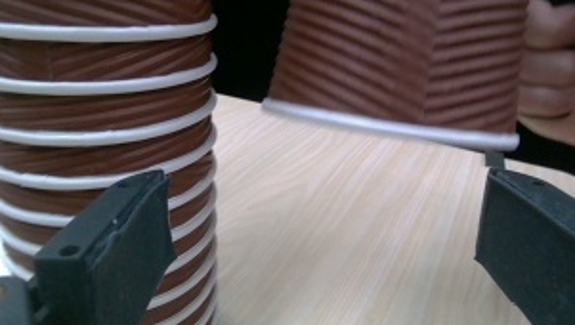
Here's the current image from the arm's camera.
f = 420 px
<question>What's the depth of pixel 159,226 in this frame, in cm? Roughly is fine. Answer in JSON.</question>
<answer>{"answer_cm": 9}</answer>
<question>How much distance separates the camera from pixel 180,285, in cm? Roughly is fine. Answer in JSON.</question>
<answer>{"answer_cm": 17}</answer>
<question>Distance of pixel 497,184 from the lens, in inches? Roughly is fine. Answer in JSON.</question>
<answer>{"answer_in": 4}</answer>
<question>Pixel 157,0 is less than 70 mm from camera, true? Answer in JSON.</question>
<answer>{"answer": false}</answer>
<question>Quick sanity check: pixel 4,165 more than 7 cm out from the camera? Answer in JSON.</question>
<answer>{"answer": true}</answer>
